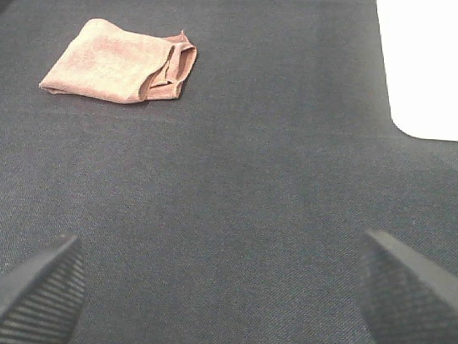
- Find the left/right offset of the white bin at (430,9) relative to the tips of the gripper.
[A] 7.5 in left
[B] 7.5 in right
- [B]
- From the gripper's perspective, how far above or below its aim is the white bin?
[A] 2.4 in down
[B] 2.4 in up
- [B]
- Tell me the along-axis distance from the gripper's tips to the white bin.
[A] 11.1 in
[B] 7.2 in
[C] 26.2 in
[D] 17.1 in
- [A]
